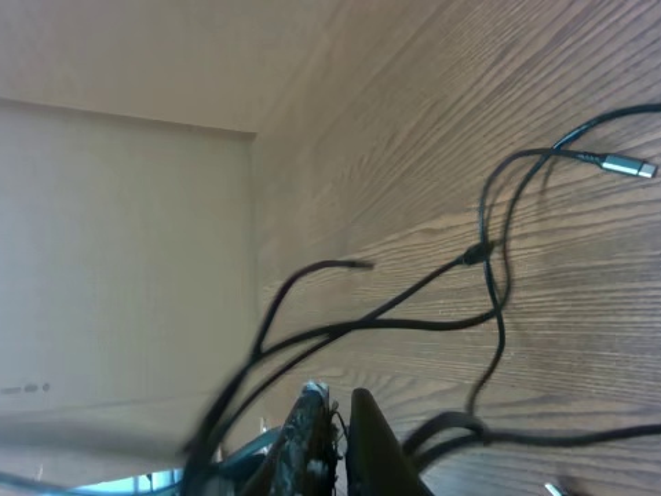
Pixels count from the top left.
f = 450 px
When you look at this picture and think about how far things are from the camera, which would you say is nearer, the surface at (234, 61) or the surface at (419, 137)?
the surface at (419, 137)
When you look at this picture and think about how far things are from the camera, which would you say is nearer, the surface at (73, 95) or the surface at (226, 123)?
the surface at (73, 95)
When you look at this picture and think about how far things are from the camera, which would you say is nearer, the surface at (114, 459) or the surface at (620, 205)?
the surface at (620, 205)
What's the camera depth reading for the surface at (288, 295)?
about 874 millimetres
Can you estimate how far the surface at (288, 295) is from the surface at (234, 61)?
about 443 millimetres
